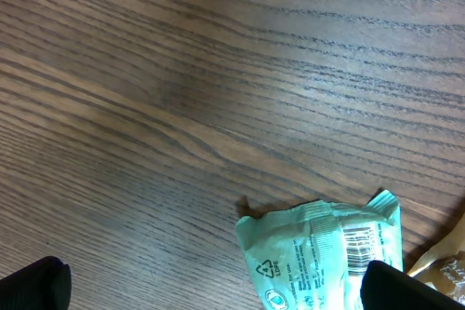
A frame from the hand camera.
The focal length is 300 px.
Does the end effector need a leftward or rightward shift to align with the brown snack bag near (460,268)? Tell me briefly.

The brown snack bag near (460,268)? right.

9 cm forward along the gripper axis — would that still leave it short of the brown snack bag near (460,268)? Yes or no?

no

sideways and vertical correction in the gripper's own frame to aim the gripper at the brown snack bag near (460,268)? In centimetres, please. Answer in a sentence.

The gripper should go 12.1 cm right and 3.4 cm down.

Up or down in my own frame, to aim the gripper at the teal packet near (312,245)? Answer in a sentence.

To aim directly at the teal packet near (312,245), the end effector must shift, in its own frame, down.

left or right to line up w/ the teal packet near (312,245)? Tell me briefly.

Right!

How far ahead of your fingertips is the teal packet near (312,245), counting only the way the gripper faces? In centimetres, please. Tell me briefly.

About 4.4 cm along the axis.

